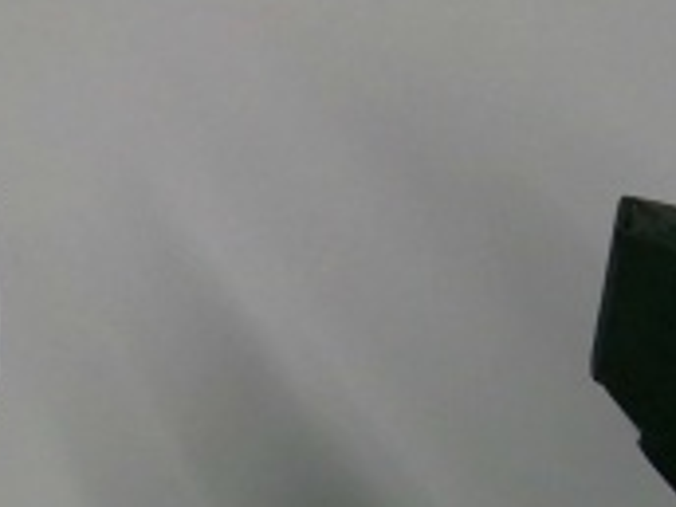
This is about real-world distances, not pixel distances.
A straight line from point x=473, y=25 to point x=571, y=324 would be 0.074 metres long.
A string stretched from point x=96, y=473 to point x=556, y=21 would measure 0.137 metres.
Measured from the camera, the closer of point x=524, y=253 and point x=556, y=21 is point x=524, y=253.
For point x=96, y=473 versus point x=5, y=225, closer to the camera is point x=96, y=473.
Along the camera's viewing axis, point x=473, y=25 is 0.197 metres out.
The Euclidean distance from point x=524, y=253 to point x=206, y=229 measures 0.062 metres.
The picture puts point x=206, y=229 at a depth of 0.173 metres.
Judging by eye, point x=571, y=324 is 0.162 metres from the camera.
